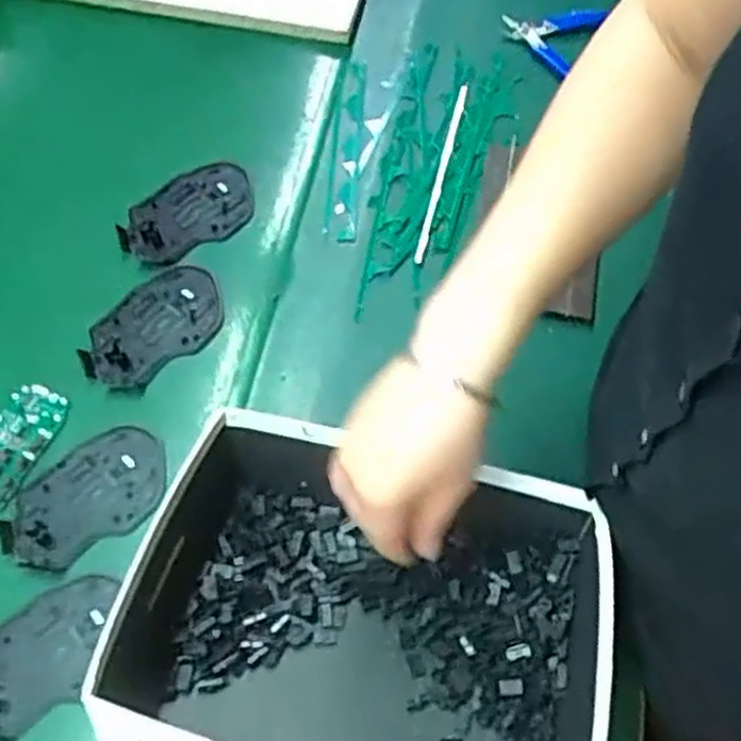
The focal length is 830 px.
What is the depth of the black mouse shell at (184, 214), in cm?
67.1
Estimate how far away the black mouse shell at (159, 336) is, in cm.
62.4
